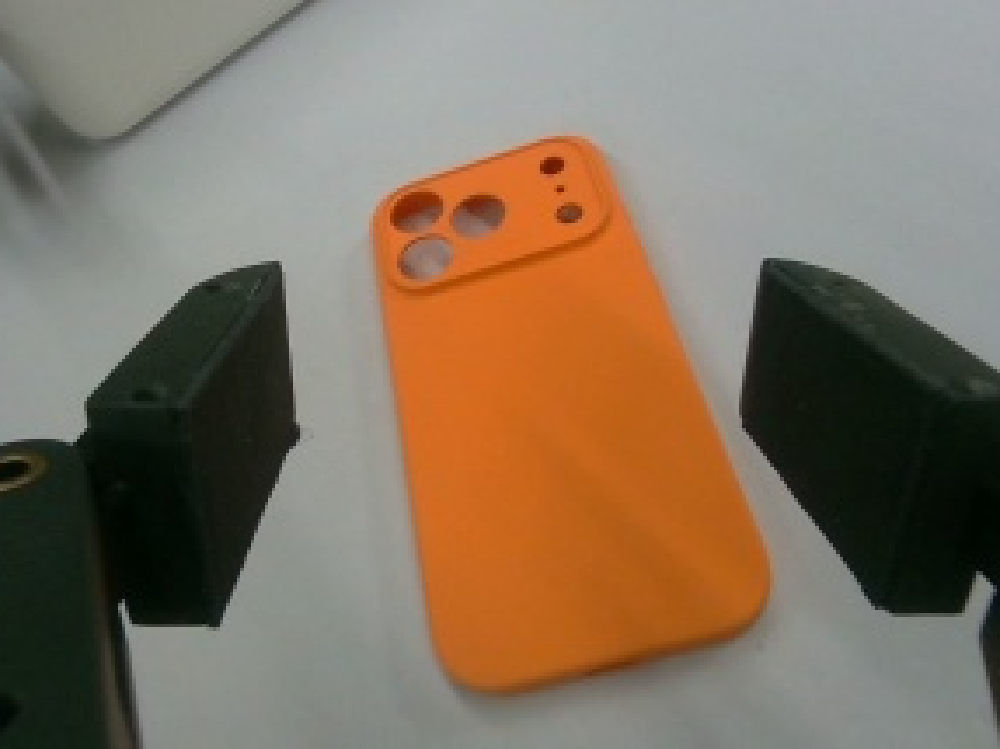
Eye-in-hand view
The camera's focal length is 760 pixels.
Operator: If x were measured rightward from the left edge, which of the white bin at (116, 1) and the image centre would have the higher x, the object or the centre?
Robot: The centre.
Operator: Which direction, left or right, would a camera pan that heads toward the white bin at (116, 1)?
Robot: Left.
